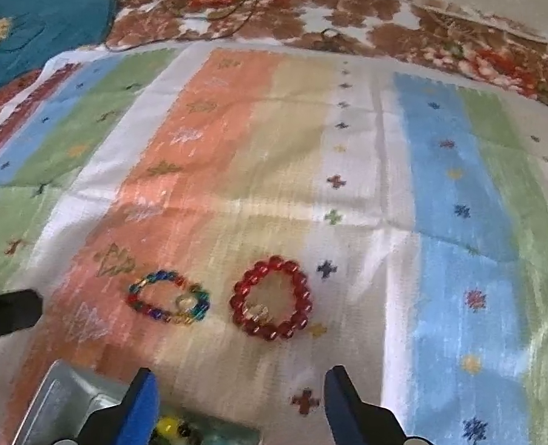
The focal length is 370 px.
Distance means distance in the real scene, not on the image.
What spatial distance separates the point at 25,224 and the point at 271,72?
421mm

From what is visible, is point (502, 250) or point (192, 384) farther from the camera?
point (502, 250)

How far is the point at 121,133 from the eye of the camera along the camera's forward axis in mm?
461

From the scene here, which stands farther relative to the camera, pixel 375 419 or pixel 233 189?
pixel 233 189

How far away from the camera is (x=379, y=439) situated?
7.6cm

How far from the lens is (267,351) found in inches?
10.53

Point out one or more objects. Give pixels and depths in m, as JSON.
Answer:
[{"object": "square metal tin", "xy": [53, 407], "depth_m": 0.187}]

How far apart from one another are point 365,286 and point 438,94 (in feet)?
1.373

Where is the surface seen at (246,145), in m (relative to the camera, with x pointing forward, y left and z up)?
(0.434, 0.031, 0.091)

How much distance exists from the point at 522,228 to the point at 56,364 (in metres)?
0.458

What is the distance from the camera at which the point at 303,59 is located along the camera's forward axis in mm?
611

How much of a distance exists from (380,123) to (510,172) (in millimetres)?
187

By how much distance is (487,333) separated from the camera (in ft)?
0.898

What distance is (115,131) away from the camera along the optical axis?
1.526ft

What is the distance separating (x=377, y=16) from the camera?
2.364ft

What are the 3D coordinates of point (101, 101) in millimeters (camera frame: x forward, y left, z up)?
(531, 268, 204)

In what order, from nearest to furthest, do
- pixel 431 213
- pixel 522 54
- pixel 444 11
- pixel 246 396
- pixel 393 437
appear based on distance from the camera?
pixel 393 437 → pixel 246 396 → pixel 431 213 → pixel 522 54 → pixel 444 11

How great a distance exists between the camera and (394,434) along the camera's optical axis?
0.257 ft
